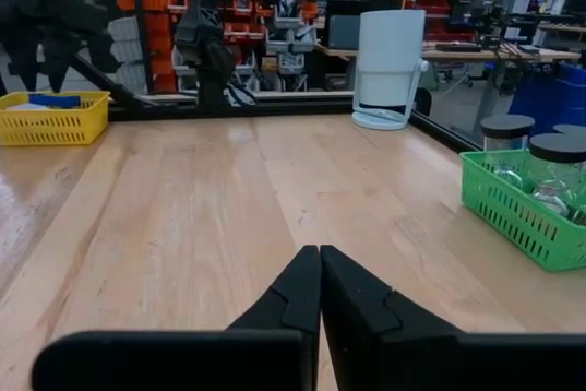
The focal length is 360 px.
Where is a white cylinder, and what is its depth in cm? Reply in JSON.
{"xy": [392, 28], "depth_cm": 55.5}
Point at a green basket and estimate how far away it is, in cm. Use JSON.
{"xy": [563, 245], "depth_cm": 28.9}
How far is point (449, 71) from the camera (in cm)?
368.8
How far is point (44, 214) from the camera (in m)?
0.37
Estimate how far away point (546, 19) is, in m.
3.65
